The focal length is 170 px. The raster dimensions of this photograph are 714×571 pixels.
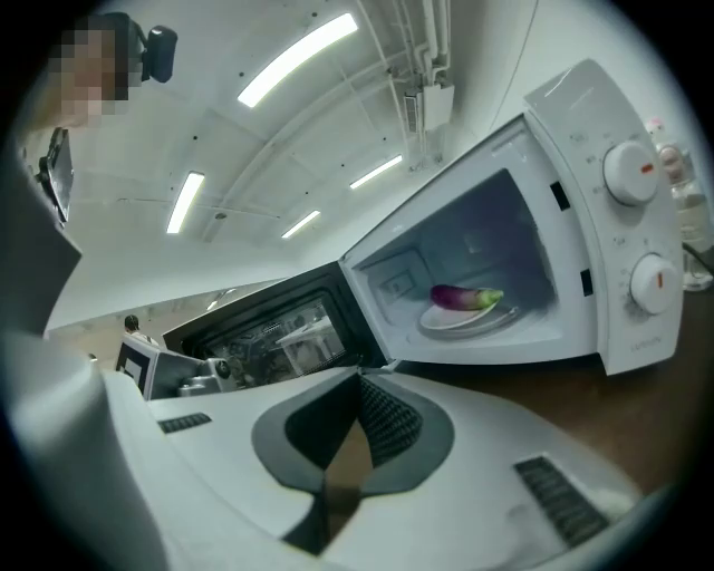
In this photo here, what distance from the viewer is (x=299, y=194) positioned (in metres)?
3.449

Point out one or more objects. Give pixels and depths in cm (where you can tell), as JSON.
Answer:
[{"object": "eggplant", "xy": [462, 297], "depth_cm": 25.8}, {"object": "white plate", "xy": [442, 325]}]

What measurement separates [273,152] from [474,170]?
3216 mm

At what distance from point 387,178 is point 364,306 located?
14.915 feet

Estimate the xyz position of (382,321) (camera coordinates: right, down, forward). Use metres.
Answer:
(0.047, 0.077, 0.326)

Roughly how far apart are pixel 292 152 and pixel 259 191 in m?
1.034

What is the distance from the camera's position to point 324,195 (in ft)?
12.695

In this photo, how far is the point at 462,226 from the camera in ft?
1.173

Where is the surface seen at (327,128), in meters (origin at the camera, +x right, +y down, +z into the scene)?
(-0.507, -2.512, 2.156)

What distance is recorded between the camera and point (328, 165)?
3.016m

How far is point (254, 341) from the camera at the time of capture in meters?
0.242

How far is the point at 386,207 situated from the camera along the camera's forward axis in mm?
4182

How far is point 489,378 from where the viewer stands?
0.568ft

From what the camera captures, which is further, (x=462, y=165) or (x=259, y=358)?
(x=259, y=358)

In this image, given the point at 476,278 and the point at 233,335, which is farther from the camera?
the point at 476,278

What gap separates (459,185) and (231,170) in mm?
3486

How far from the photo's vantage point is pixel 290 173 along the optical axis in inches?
108.87

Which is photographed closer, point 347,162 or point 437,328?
point 437,328
